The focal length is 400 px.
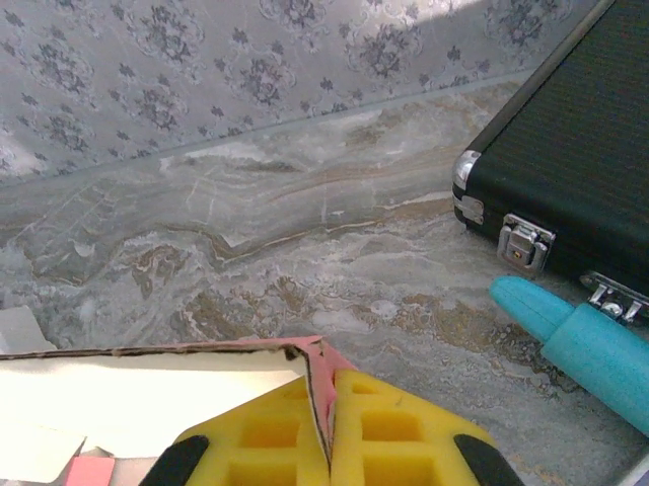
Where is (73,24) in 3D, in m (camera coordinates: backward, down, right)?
(-0.329, -0.184, -0.212)

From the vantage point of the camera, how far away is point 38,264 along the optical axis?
378 millimetres

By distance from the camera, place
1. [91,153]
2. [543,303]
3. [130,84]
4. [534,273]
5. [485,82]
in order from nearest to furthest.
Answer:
[543,303]
[534,273]
[485,82]
[130,84]
[91,153]

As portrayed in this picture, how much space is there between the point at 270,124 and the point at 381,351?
26.7 cm

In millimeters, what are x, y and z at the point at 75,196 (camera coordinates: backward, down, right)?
(-421, -50, -268)

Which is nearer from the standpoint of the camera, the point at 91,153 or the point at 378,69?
the point at 378,69

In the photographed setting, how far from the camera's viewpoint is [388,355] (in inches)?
9.36

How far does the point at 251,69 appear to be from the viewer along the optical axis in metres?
0.36

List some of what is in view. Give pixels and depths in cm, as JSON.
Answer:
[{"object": "teal marker", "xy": [578, 344], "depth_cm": 17.2}]

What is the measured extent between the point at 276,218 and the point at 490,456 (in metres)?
0.28

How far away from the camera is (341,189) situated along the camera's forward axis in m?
0.32

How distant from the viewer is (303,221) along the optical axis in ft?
1.02

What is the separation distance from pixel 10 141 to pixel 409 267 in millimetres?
462

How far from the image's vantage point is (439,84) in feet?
1.20

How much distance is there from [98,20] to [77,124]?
132 millimetres

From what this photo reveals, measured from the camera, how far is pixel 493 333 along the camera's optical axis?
227 mm

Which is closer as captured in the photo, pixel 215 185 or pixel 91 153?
pixel 215 185

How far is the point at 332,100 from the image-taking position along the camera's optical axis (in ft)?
1.26
